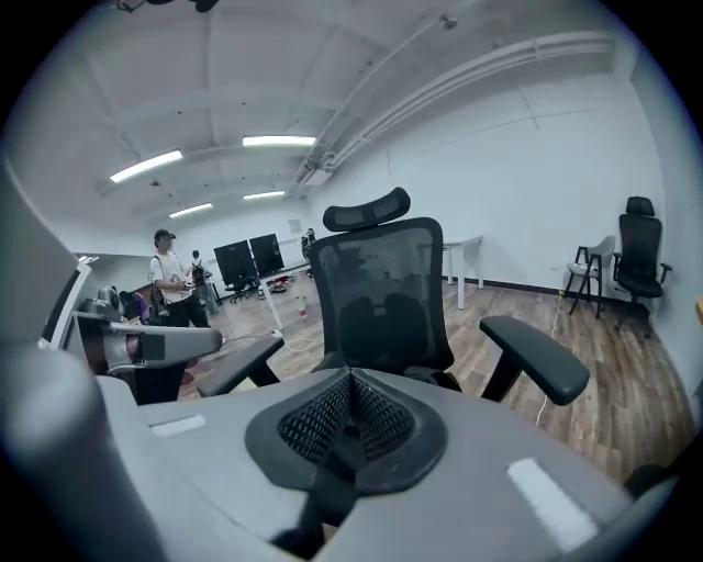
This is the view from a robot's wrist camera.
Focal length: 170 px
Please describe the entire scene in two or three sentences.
A fisheye view shows a room with white walls, a wood-patterned floor and bright strip lights on the ceiling. A black office chair with a headrest and armrests faces the camera behind a grey surface with a dark, perforated piece in the foreground. A person in a cap and a light top stands on the left near dark screens, and further chairs stand against the wall on the right.
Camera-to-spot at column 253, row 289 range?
approximately 4.94 m
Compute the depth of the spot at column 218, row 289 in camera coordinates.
approximately 4.55 m
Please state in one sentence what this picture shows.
The picture shows a wide-angle view of a white-walled room with a black mesh office chair in the centre and a person standing on the left.
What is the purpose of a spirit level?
A spirit level is used to check whether a surface is perfectly horizontal or vertical.
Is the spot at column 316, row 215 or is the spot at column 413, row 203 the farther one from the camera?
the spot at column 316, row 215
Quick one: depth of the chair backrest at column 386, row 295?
approximately 0.59 m
